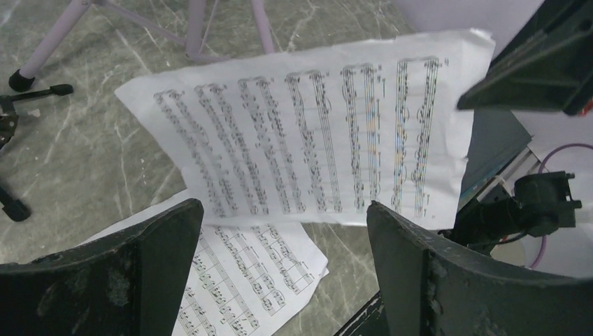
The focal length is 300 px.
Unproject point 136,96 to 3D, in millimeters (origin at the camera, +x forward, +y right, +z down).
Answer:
(268, -143, -66)

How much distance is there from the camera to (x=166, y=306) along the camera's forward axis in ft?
0.358

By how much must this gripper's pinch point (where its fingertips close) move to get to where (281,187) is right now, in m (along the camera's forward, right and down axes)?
(0.169, -0.009, 0.001)

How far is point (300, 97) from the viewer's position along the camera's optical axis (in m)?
0.247

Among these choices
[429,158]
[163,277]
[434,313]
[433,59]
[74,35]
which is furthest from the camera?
[74,35]

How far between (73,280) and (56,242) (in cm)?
34.1

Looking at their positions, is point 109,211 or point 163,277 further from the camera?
point 109,211

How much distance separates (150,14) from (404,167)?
0.469m

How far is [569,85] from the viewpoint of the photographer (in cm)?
21.7

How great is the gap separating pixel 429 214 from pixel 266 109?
18.4 centimetres

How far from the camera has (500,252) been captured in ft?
1.815

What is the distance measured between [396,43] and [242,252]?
0.300m

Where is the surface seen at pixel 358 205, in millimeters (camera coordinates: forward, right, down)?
(313, 65, 37)

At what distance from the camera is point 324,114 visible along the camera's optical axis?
10.01 inches

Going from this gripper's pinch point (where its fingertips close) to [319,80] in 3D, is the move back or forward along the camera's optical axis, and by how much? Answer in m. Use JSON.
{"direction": "forward", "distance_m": 0.086}

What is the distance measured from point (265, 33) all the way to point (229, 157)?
148 mm

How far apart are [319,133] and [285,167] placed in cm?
5.4

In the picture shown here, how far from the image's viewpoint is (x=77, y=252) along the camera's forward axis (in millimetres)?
82

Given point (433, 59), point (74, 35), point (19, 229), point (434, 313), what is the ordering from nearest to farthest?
point (434, 313), point (433, 59), point (19, 229), point (74, 35)

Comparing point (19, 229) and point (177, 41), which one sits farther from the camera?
point (177, 41)

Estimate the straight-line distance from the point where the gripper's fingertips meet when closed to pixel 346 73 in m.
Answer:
0.128

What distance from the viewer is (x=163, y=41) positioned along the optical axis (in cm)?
47.5

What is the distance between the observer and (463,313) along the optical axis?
0.210 ft

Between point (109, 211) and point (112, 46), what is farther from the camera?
point (112, 46)

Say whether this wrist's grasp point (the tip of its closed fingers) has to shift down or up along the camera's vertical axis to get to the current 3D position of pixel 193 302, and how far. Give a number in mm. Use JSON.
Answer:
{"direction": "down", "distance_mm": 136}

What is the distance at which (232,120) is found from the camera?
0.272m

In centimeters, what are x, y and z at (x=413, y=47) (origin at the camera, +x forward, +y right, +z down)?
(20.7, 8.1, -8.4)
